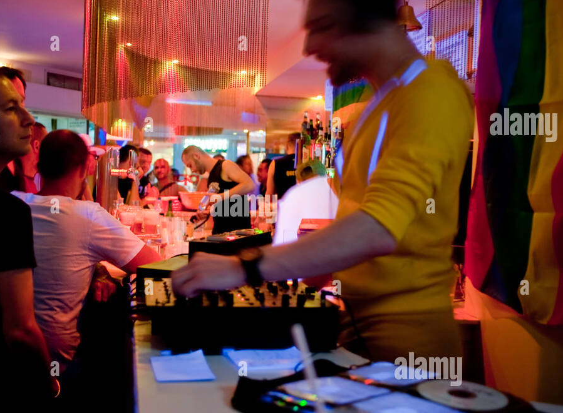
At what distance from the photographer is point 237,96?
1043cm

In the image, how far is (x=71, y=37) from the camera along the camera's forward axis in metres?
8.82

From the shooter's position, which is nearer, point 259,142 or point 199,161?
point 199,161

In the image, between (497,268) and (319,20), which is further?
(497,268)

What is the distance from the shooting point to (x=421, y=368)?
1348mm

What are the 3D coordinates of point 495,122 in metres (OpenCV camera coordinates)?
(0.87, -0.34, 2.40)

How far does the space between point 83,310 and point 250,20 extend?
1.68m

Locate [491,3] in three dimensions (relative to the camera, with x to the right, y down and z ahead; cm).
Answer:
(86, -84, 245)

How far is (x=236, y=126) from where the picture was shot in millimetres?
11613

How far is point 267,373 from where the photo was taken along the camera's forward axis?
110 centimetres

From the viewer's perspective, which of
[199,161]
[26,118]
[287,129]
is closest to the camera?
[26,118]

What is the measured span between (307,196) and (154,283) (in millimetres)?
2193

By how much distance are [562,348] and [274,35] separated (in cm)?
670

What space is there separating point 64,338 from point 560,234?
1904mm

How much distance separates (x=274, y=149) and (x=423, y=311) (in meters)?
10.9

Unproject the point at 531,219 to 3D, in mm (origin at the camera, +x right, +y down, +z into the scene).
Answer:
(923, 50, 2167)

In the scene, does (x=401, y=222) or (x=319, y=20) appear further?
(x=319, y=20)

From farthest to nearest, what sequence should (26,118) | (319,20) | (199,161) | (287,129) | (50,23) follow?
(287,129)
(50,23)
(199,161)
(26,118)
(319,20)

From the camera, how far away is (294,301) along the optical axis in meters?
1.33

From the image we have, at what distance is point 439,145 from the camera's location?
1237 mm

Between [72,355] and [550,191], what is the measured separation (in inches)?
76.0

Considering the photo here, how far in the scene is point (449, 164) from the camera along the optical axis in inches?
50.7

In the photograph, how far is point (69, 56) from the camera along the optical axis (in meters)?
10.2
